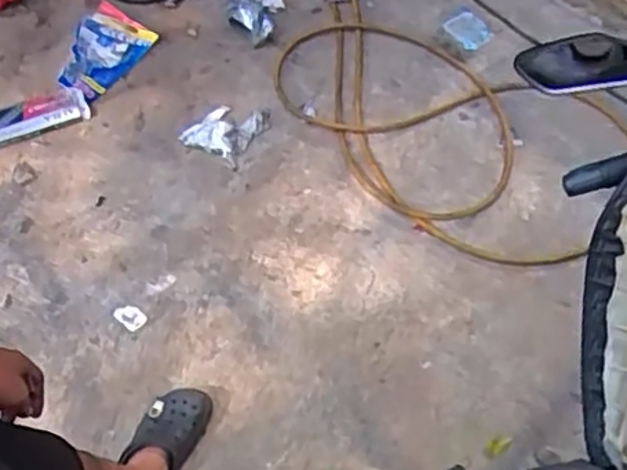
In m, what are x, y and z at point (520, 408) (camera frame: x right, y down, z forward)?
(0.419, 0.353, 1.659)

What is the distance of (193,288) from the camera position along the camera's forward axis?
5.714 ft

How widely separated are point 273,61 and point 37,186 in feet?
2.285

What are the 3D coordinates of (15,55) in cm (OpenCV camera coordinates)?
(-82.2, -49.5, 211.1)

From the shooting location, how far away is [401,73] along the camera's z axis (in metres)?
2.096

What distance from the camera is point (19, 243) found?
1776mm

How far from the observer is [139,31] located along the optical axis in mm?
2139

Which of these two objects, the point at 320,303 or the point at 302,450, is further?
the point at 320,303

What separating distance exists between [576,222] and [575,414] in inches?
18.98

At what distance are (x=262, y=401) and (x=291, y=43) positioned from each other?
1.047 metres

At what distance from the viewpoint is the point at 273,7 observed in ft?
7.337

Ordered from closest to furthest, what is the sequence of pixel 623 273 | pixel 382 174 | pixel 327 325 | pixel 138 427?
pixel 623 273 → pixel 138 427 → pixel 327 325 → pixel 382 174

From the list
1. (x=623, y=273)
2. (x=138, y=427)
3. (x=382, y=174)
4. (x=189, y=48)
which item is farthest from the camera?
(x=189, y=48)

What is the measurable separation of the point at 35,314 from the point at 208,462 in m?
0.510

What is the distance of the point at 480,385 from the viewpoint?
1689mm

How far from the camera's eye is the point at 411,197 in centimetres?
186.9

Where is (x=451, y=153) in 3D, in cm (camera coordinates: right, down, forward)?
(33.9, -20.2, 198.0)

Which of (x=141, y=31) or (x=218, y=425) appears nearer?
(x=218, y=425)

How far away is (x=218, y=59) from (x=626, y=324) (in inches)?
56.46

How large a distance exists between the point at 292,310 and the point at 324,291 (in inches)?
3.26

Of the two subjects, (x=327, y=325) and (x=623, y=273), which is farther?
(x=327, y=325)

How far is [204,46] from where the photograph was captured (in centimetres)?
212.4

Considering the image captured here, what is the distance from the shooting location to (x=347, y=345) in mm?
1706
